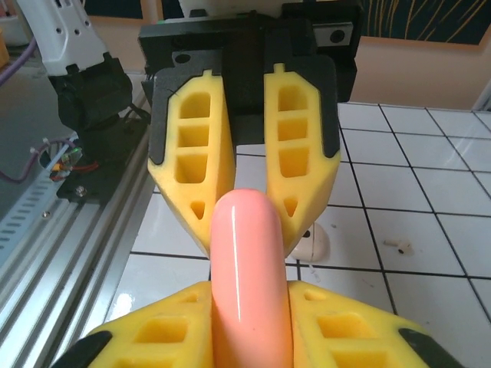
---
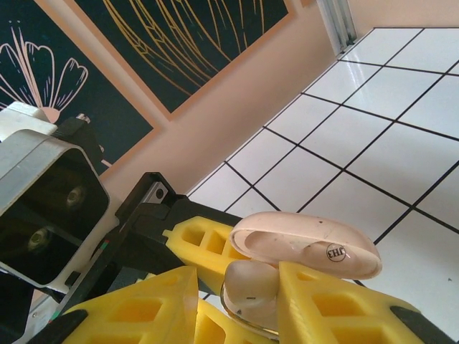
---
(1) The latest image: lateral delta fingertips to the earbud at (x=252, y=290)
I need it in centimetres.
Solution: right 0.5 cm
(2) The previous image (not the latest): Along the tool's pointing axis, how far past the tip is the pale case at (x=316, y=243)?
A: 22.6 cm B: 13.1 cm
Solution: A
